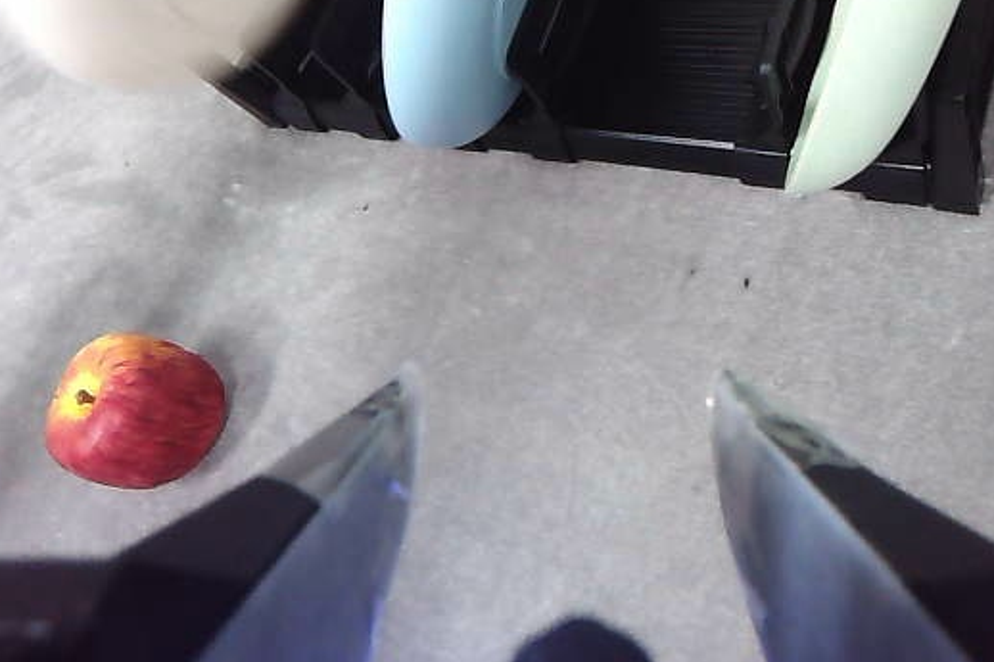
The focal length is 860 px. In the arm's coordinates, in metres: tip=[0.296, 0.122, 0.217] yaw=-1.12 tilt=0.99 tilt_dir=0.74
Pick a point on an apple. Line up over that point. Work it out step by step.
Apple: pixel (135, 409)
Spot straight below the gripper: (800, 605)
Offset right in the image ≈ -0.272 m
Offset up in the image ≈ 0.087 m
Image right, in the arm's axes = (cos(yaw), sin(yaw)) = (cos(-1.12), sin(-1.12)) = (0.436, -0.900)
Image up, in the arm's axes = (-sin(yaw), cos(yaw)) = (0.900, 0.436)
Move = offset right × image right + offset up × image up = -0.272 × (0.436, -0.900) + 0.087 × (0.900, 0.436) = (-0.040, 0.283) m
Target = tip + move = (0.296, 0.122) + (-0.040, 0.283) = (0.256, 0.405) m
Length of the move = √((-0.040)² + 0.283²) = 0.286 m
Already lined up (within 0.02 m)? 0.286 ≥ 0.02, so no
